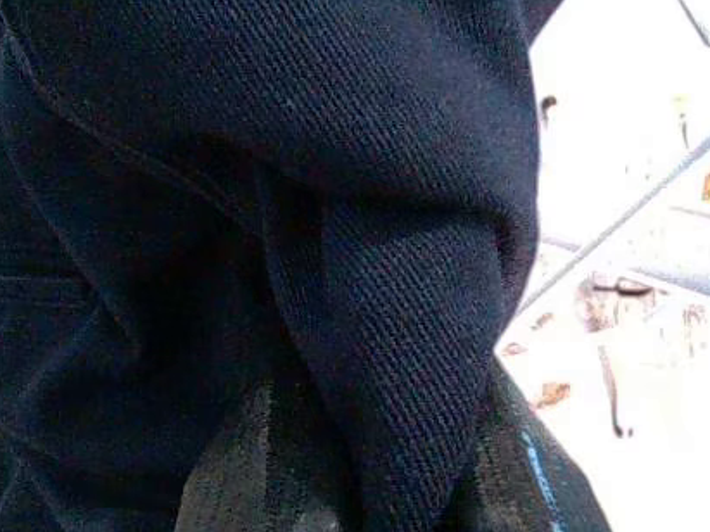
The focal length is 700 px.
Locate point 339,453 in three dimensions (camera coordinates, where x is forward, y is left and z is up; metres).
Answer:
(0.066, 0.002, -0.018)

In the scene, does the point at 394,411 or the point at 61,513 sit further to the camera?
the point at 61,513

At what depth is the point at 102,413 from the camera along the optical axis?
0.11 m

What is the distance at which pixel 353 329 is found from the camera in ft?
0.21

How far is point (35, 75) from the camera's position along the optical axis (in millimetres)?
72

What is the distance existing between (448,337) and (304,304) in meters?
0.01

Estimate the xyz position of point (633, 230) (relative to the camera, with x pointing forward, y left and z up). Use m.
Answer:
(0.691, -0.263, 0.033)

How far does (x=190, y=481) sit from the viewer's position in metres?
0.07

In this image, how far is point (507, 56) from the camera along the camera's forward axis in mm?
75

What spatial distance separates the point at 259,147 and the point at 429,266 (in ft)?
0.06

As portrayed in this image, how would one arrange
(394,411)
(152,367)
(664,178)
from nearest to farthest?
(394,411) → (152,367) → (664,178)

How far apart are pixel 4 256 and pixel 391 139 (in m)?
0.09

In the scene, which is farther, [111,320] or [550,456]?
[111,320]

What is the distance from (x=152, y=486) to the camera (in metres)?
0.11

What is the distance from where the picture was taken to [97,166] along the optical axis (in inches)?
3.62

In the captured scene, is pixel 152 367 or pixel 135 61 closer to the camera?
pixel 135 61

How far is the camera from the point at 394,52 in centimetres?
6.6

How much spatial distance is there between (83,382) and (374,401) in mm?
64

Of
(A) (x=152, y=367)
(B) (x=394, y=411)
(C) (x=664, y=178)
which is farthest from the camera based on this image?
(C) (x=664, y=178)

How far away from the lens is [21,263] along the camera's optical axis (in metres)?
0.12

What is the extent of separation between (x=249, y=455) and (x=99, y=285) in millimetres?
50

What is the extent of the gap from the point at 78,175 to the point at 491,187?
57mm

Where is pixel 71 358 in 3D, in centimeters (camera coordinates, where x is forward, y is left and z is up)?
(10.9, 4.5, -1.5)
